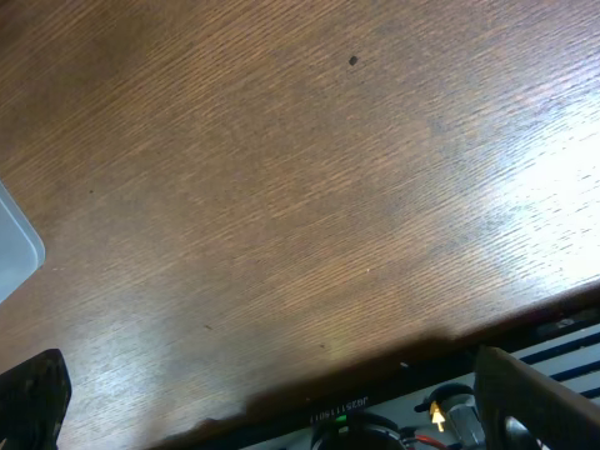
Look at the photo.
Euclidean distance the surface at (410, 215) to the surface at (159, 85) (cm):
16.6
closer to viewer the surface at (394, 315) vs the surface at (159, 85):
surface at (159, 85)
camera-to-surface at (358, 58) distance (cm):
21.8
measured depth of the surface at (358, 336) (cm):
28.2
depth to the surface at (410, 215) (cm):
24.9
